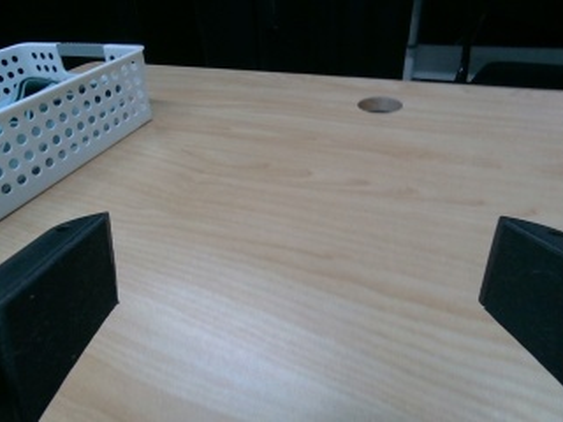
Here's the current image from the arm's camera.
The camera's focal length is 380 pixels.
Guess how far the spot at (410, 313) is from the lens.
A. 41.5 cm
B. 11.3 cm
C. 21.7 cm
C. 21.7 cm
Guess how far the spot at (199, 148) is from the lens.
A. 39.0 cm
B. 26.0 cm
A. 39.0 cm
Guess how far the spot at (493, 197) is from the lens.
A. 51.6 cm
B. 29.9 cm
B. 29.9 cm
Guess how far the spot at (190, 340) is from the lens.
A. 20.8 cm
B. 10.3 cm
A. 20.8 cm
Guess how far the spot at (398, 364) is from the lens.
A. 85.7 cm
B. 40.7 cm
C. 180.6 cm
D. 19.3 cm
D. 19.3 cm
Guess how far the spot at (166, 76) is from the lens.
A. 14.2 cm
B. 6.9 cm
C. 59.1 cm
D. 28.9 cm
C. 59.1 cm
